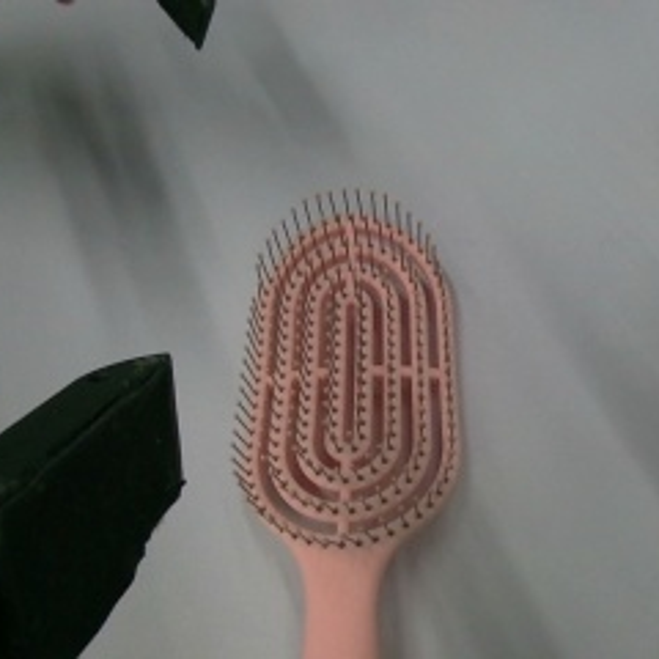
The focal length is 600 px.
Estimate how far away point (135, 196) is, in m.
0.258
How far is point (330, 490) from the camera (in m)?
0.182
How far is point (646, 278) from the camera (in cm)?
23.1
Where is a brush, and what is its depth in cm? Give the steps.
Location: (352, 413)
Opposite edges: (240, 424), (457, 424)
Apparent span = 457 - 240 = 217 px
Actual span ~ 7.5 cm
Depth = focal length * actual span / apparent span = 600 * 7.5 / 217 = 20.7 cm
